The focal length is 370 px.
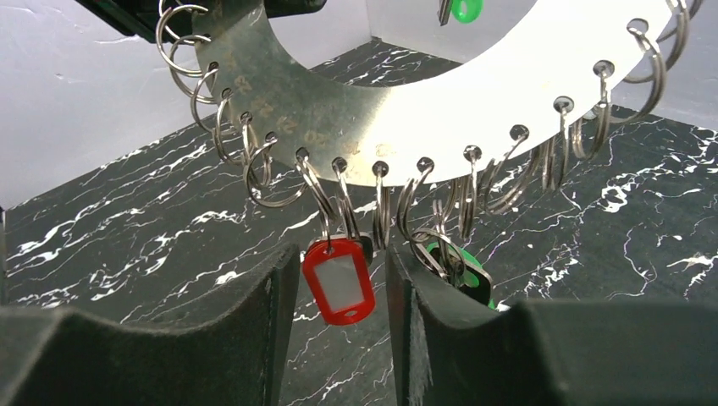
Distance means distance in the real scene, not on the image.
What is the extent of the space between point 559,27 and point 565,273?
0.918 ft

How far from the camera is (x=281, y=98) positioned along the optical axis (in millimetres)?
105

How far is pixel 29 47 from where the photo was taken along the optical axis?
476mm

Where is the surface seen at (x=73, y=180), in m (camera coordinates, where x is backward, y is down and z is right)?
(-0.541, -0.039, -0.427)

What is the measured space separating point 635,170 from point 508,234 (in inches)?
6.75

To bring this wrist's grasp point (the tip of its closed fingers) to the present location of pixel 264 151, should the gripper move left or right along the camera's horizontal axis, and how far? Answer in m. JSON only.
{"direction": "left", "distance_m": 0.019}

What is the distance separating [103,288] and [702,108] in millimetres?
703

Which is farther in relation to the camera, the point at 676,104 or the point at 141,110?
the point at 141,110

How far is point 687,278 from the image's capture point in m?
0.29

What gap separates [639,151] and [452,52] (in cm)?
36.5

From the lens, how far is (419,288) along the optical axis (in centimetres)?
9.3

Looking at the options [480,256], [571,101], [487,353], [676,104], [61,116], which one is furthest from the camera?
[61,116]

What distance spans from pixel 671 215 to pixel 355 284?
367mm

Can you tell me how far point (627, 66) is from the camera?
0.08m

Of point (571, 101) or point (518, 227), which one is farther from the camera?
point (518, 227)

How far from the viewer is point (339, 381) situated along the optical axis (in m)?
0.27

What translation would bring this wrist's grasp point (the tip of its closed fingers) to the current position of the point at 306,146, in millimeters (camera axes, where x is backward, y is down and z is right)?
(49, -34, -7)

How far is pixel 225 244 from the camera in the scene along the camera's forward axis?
396 millimetres

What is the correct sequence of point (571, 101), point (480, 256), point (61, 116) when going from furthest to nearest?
1. point (61, 116)
2. point (480, 256)
3. point (571, 101)

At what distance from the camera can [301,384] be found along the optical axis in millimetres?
275

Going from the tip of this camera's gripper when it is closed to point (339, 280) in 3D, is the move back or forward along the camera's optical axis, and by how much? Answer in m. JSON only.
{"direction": "back", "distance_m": 0.029}

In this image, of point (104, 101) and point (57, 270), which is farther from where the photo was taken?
point (104, 101)

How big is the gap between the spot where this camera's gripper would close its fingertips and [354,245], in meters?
0.03

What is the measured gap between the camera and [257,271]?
0.370 feet

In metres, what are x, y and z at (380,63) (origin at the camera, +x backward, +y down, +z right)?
(-0.686, -0.268, 0.039)

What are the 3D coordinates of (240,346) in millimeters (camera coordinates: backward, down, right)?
(-71, 27, -23)

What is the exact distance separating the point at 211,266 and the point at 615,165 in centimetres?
44.7
